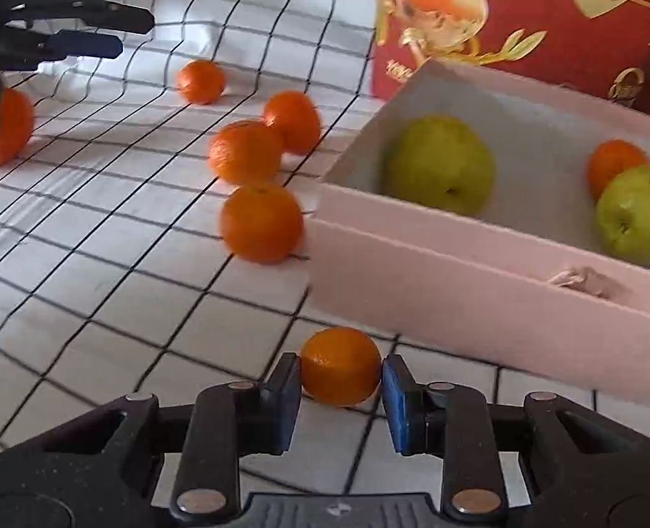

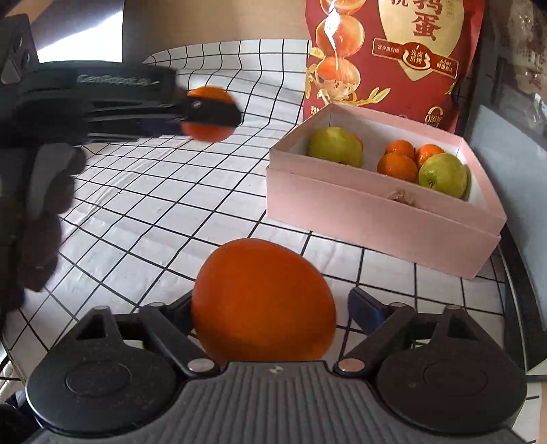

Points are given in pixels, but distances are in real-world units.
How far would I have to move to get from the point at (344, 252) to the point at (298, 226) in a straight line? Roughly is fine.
47 mm
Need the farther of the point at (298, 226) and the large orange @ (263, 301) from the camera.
the point at (298, 226)
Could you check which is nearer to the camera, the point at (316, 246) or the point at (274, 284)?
the point at (274, 284)
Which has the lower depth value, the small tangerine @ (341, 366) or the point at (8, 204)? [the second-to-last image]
the small tangerine @ (341, 366)
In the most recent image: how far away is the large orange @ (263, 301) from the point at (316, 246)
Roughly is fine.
122 mm
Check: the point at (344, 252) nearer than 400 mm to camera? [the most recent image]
yes
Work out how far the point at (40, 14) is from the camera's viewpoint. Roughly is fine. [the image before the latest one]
185 mm
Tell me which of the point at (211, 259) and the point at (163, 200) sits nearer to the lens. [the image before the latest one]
the point at (211, 259)
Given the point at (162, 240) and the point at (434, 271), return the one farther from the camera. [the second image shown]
the point at (162, 240)
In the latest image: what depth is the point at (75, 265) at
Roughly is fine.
187 mm
